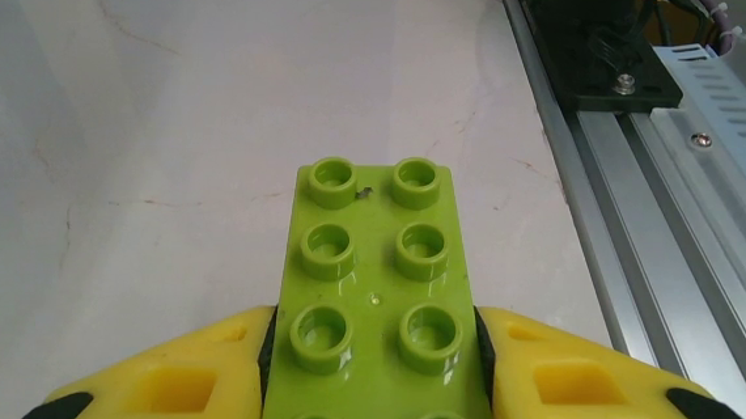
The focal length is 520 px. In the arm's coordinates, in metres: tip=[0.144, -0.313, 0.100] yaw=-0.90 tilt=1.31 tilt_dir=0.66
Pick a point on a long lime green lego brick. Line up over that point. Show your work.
Long lime green lego brick: at (371, 292)
Going straight down, the gripper lands at: (379, 338)
Error right in the image ≈ -0.002 m
Error up in the image ≈ -0.001 m
Image right, in the arm's axes = (cos(yaw), sin(yaw)) = (cos(-0.90), sin(-0.90)) = (0.622, -0.783)
Image up, in the arm's axes = (-sin(yaw), cos(yaw)) = (0.783, 0.622)
Move = error right × image right + error up × image up = -0.002 × (0.622, -0.783) + (-0.001) × (0.783, 0.622) = (-0.002, 0.001) m
Goal = tip + move = (0.144, -0.313) + (-0.002, 0.001) = (0.142, -0.312) m
Distance to move = √((-0.002)² + 0.001²) = 0.002 m
Lined up already (within 0.02 m)? 0.002 < 0.02, so yes
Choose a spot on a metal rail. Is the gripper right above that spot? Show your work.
Metal rail: at (685, 214)
Going straight down, the gripper lands at: (379, 338)
Error right in the image ≈ 0.144 m
Error up in the image ≈ 0.111 m
Image right, in the arm's axes = (cos(yaw), sin(yaw)) = (cos(-0.90), sin(-0.90)) = (0.622, -0.783)
Image up, in the arm's axes = (-sin(yaw), cos(yaw)) = (0.783, 0.622)
Move = error right × image right + error up × image up = 0.144 × (0.622, -0.783) + 0.111 × (0.783, 0.622) = (0.176, -0.044) m
Goal = tip + move = (0.144, -0.313) + (0.176, -0.044) = (0.320, -0.357) m
Distance to move = √(0.176² + (-0.044)²) = 0.181 m
Lined up (within 0.02 m)? 0.181 ≥ 0.02, so no
